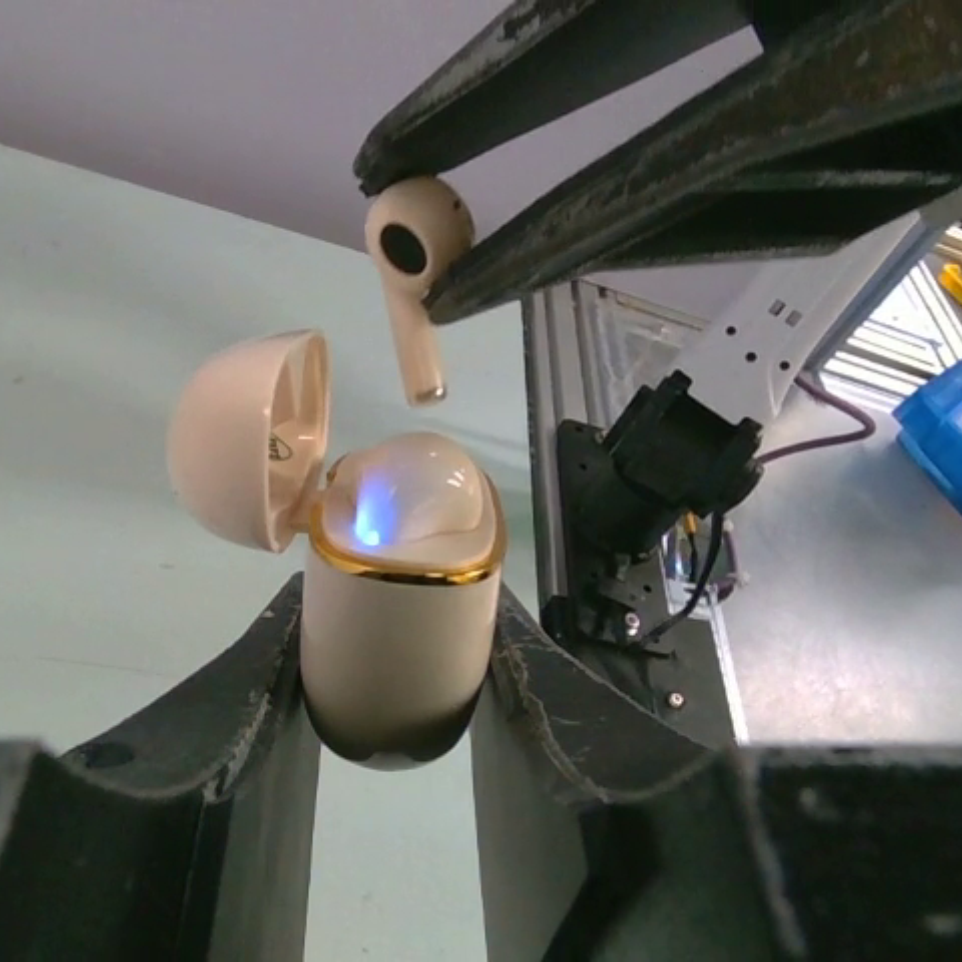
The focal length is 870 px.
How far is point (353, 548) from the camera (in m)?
0.09
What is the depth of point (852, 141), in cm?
12.0
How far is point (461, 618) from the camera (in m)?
0.09
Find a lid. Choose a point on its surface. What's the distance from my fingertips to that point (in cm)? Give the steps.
Where the fingertips would meet: pixel (401, 592), depth ≈ 14.9 cm
Lid: pixel (247, 425), depth ≈ 8.9 cm
Forward = object depth - fingertip depth = 8.9 - 14.9 = -6.0 cm
Right of the fingertips ≈ -1.5 cm
Down from the fingertips ≈ -2.5 cm
Straight-line distance = √(forward² + right² + down²) = √((-6.0)² + (-1.5)² + (-2.5)²) = 6.7 cm
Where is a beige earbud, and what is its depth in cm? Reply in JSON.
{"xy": [419, 229], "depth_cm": 11.3}
